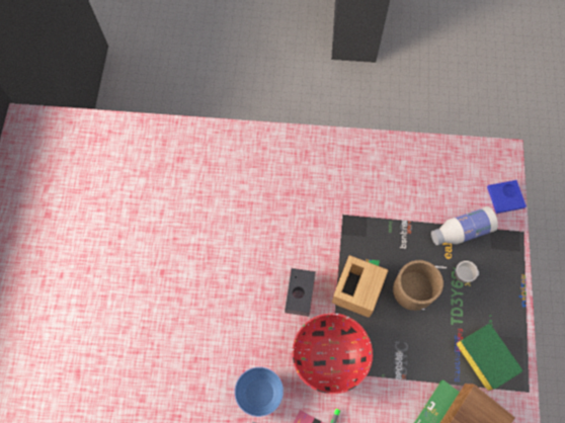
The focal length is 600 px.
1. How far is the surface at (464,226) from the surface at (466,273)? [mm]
98
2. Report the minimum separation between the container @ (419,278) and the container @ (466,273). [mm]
47
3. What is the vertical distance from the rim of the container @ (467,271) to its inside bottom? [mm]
18
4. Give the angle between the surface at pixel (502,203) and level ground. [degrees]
0
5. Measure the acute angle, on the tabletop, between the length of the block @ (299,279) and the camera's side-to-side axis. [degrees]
81
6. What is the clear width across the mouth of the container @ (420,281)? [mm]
76
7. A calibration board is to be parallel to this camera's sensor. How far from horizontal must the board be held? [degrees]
22
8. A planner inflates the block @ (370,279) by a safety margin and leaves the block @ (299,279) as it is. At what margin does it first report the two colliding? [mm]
40
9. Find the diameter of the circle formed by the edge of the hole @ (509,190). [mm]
32
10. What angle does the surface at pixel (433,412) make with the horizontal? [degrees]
0
